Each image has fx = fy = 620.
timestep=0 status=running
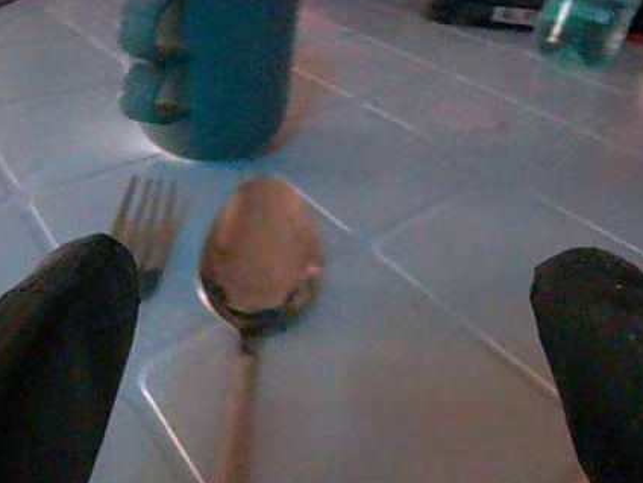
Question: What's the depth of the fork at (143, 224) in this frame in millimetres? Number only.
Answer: 213

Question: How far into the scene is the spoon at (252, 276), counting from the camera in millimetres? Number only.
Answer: 190

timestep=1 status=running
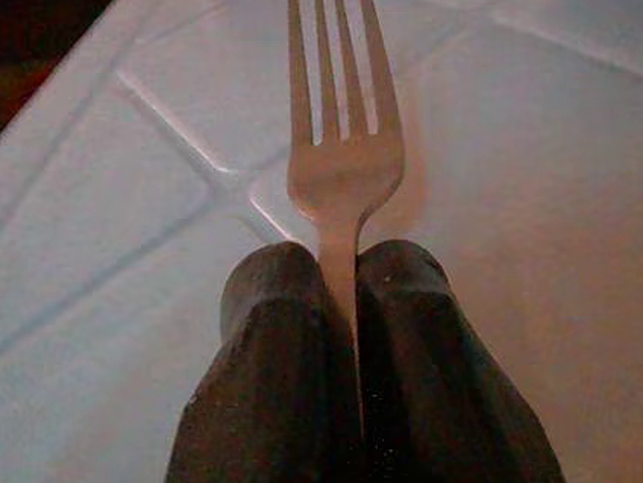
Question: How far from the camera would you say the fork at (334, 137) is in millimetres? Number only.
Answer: 125

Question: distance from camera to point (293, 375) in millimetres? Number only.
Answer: 65

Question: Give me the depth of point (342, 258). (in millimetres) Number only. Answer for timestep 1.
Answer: 99

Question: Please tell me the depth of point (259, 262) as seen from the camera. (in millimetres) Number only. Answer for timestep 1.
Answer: 92

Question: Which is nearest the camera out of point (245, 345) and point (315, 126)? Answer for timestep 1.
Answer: point (245, 345)

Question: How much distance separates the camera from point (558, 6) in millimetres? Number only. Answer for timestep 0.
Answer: 477

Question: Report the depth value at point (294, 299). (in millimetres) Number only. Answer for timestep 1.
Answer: 76

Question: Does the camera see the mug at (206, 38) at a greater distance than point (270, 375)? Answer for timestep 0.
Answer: Yes

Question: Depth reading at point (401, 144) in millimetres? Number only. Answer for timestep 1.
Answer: 121

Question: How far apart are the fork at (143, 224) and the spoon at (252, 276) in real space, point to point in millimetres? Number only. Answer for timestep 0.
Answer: 50

